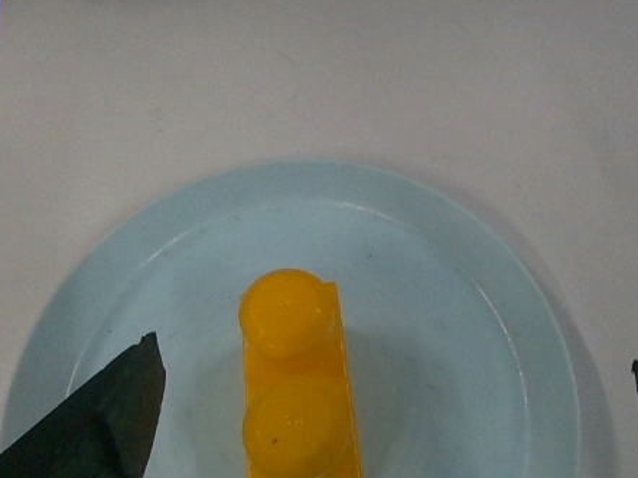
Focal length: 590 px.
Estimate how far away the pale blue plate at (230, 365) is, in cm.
19.7
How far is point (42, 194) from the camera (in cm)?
25.8
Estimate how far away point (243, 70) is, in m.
0.301
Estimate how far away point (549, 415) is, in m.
0.187
